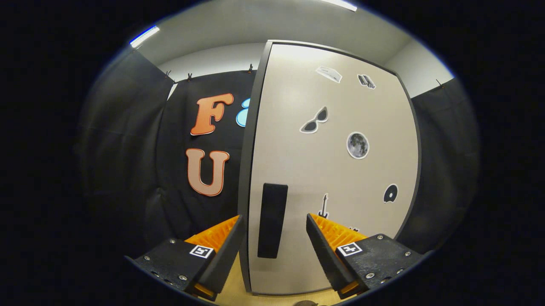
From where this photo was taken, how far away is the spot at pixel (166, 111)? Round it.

I'd estimate 5 inches.

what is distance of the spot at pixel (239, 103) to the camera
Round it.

The camera is 5 inches from the spot at pixel (239, 103).

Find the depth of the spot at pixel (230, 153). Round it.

About 5 inches.

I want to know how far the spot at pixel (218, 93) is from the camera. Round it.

Maybe 5 inches.

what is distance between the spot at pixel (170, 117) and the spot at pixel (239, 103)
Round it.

Around 3 inches.

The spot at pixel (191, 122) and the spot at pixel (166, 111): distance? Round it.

I'd say 2 inches.

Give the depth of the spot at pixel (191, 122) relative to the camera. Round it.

Roughly 5 inches from the viewpoint.

